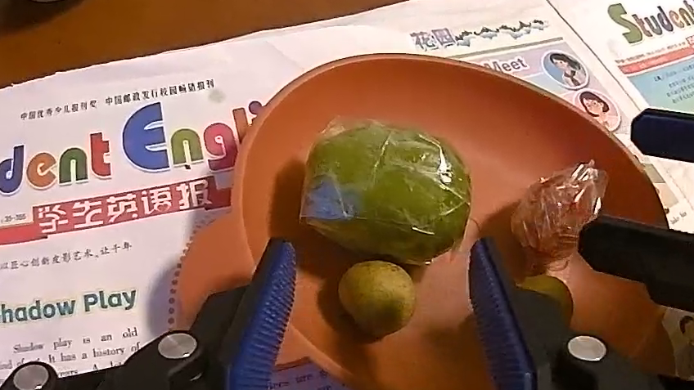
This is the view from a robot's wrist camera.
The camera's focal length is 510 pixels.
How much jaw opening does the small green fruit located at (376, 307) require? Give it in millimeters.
22mm
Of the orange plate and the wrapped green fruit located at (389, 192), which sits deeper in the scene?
the orange plate
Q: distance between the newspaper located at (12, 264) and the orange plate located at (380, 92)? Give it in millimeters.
155mm
